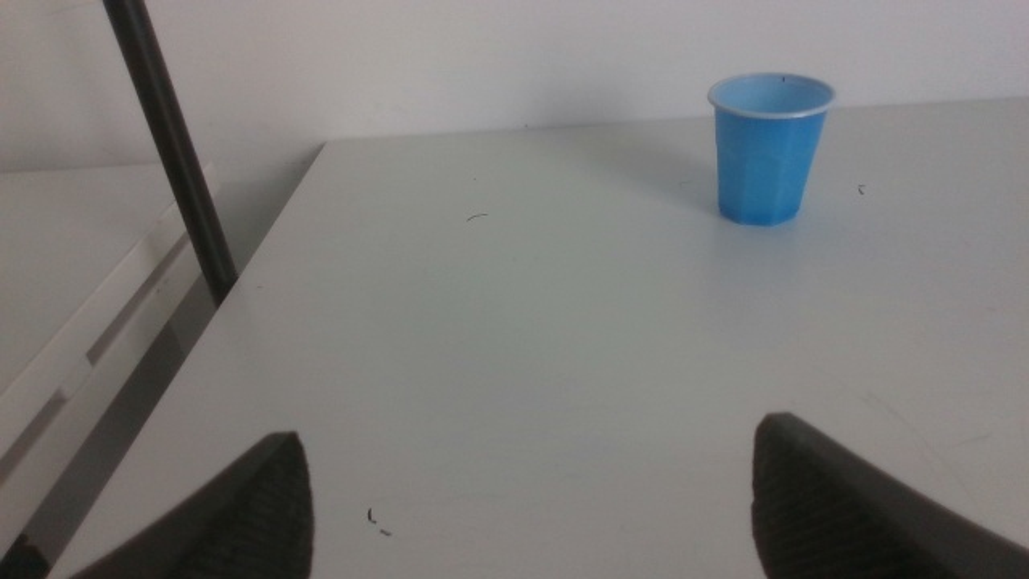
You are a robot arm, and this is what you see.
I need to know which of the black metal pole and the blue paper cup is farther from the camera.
the blue paper cup
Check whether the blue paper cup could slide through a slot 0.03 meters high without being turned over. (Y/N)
N
